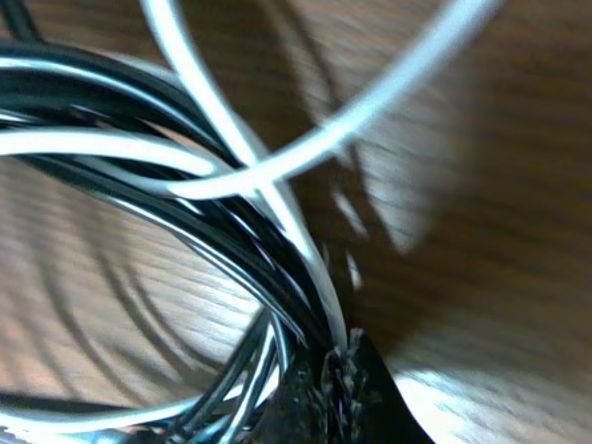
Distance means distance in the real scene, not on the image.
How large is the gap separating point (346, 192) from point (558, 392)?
58 mm

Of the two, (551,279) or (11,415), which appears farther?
(11,415)

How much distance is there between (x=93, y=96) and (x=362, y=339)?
7.1 centimetres

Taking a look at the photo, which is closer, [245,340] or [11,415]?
[245,340]

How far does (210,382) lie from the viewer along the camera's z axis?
0.118 metres

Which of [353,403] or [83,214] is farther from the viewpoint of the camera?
[83,214]

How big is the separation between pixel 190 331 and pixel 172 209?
4.4 cm

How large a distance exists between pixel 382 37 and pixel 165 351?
0.318ft

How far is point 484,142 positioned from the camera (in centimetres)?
7.4

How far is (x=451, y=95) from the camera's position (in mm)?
74

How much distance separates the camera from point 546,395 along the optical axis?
83 mm

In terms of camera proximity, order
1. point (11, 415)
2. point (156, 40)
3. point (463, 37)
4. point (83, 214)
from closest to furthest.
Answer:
1. point (463, 37)
2. point (156, 40)
3. point (83, 214)
4. point (11, 415)

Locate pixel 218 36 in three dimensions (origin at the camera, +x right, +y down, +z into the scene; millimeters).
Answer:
(-15, -37, 87)

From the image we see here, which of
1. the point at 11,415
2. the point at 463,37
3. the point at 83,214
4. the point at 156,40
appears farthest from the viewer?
the point at 11,415

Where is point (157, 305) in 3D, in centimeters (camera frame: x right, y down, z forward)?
(-3.6, 2.2, 11.7)

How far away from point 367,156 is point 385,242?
18mm

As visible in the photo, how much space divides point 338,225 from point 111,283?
6.9cm

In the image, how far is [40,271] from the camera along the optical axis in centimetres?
13.1

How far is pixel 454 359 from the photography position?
88mm

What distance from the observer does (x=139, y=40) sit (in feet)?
0.311

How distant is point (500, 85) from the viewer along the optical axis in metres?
0.070

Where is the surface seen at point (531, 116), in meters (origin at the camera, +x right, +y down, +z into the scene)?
(0.039, -0.018, 0.070)

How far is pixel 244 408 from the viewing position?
10.4 cm
